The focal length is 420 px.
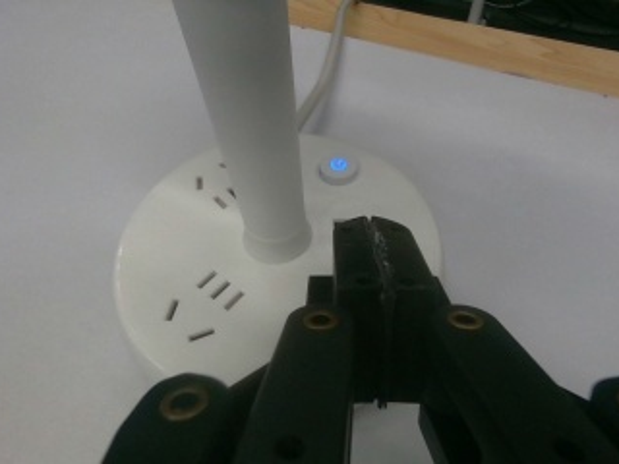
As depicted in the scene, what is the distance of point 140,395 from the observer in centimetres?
14.8

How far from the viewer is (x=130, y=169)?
0.718 feet

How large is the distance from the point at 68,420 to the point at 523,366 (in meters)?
0.147

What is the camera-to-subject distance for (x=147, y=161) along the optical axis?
0.222 metres

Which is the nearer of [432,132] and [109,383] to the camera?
[109,383]

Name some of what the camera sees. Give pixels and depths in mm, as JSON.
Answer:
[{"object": "white stem", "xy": [238, 116], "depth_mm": 101}, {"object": "power button", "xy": [339, 169], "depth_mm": 167}]

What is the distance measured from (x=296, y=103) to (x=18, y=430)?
0.198 metres

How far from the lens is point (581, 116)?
233 mm

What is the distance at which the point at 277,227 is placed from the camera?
134mm

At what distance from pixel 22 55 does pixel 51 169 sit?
0.131m

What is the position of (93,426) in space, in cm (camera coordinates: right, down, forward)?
(-7.2, 6.5, 14.3)

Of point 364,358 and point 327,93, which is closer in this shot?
point 364,358

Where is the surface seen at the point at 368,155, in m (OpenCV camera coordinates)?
(0.025, -0.032, 0.175)

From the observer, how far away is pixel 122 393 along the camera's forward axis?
0.488 ft

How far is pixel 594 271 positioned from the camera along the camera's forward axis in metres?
0.170

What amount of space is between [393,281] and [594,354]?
0.386 ft

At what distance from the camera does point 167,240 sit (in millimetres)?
152

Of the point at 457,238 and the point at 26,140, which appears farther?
the point at 26,140
